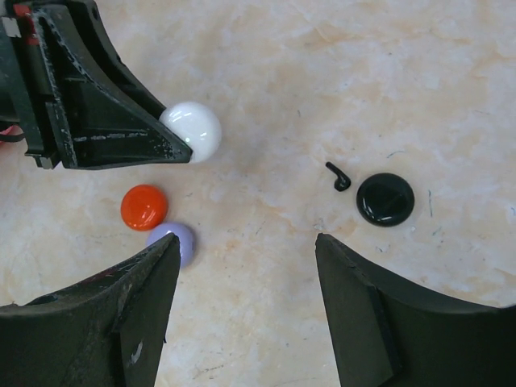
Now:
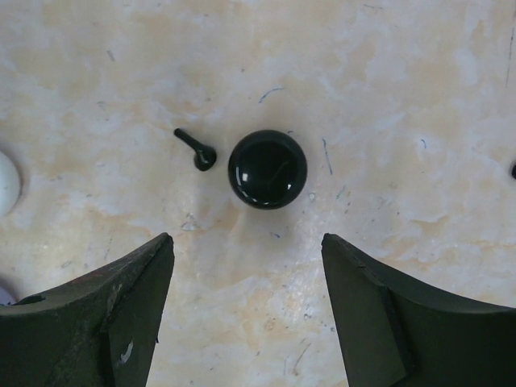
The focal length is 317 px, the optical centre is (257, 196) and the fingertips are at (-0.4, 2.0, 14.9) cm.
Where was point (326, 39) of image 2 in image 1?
[442, 126]
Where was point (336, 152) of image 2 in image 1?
[438, 202]
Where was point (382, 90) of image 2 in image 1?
[481, 167]
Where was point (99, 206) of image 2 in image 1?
[263, 198]
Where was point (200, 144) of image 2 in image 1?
[343, 173]
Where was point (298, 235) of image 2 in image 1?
[397, 253]
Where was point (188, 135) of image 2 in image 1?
[335, 167]
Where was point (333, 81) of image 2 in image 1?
[443, 153]
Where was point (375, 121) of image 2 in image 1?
[472, 186]
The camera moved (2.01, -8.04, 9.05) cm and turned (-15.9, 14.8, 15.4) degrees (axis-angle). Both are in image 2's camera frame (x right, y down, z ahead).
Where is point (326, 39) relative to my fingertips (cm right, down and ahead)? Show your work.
Same point in image 1: (442, 126)
Lens distortion: small
Corrected for the turn = (442, 126) rotated by (15.9, -14.8, -15.4) degrees = (324, 0)
Parallax in y = 0 - 39 = -39 px
Pixels from centre = 0 - 196 = -196 px
Depth = (focal length · move down - pixels from centre · move ahead) / parallax = (317 · (-8.04) - (-196) · 9.05) / (-39) = (-2548.68 - (-1773.8)) / (-39) = -774.88 / (-39) = 19.9 cm
Right of the camera = (x - centre x) · depth / focal length = (326 - 257) · 19.9 / 317 = 4.3 cm
Down from the camera = (y - centre y) · depth / focal length = (39 - 196) · 19.9 / 317 = -9.9 cm
Offset = (right, down, depth) - fingertips = (4.3, -9.9, 19.9) - (-0.4, 2.0, 14.9) = (4.7, -11.9, 5.0) cm
Is that point where the fingertips would close? no
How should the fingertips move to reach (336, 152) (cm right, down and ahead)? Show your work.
Same point in image 1: (438, 202)
Lens distortion: small
Corrected for the turn = (438, 202) rotated by (15.9, -14.8, -15.4) degrees = (332, 81)
Parallax in y = 81 - 152 = -71 px
Pixels from centre = 81 - 196 = -115 px
Depth = (focal length · move down - pixels from centre · move ahead) / parallax = (317 · (-8.04) - (-115) · 9.05) / (-71) = (-2548.68 - (-1040.75)) / (-71) = -1507.93 / (-71) = 21.2 cm
Right of the camera = (x - centre x) · depth / focal length = (336 - 257) · 21.2 / 317 = 5.3 cm
Down from the camera = (y - centre y) · depth / focal length = (152 - 196) · 21.2 / 317 = -2.9 cm
Offset = (right, down, depth) - fingertips = (5.3, -2.9, 21.2) - (-0.4, 2.0, 14.9) = (5.7, -4.9, 6.3) cm
Is that point where the fingertips would close? no
